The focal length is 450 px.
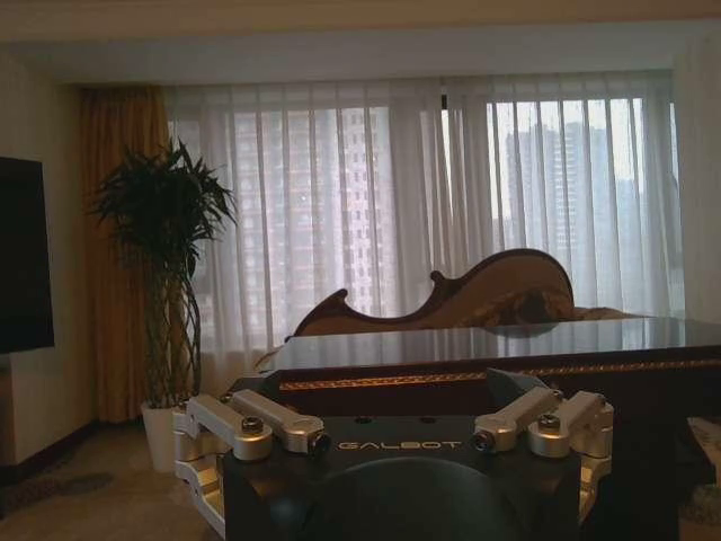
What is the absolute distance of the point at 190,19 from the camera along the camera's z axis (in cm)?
221.6

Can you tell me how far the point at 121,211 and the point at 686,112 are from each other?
327.5cm

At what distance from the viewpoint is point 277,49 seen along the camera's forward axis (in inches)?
96.06

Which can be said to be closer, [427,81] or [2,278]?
[2,278]

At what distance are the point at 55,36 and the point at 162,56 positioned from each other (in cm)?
49.4

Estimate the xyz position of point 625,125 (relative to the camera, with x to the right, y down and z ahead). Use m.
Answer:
(1.932, -1.102, 3.217)

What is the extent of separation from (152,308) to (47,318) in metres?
0.48

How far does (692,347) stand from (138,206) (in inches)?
91.65

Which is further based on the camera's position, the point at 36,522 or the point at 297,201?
the point at 297,201

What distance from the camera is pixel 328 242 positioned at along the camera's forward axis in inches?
123.81

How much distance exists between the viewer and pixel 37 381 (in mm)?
2445

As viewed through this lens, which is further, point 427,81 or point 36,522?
point 427,81

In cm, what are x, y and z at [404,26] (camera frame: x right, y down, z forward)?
(22.1, -128.3, 226.4)

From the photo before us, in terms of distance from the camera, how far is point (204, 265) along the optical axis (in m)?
3.12

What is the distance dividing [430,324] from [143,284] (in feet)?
6.20

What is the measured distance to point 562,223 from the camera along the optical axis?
3.22 m

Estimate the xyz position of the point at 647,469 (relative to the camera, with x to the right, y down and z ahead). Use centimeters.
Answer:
(86.2, 58.4, 132.6)

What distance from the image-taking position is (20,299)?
2084 millimetres

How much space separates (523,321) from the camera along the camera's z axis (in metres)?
2.29

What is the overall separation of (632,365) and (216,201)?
2.29 m

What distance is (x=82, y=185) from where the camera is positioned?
2.91 meters
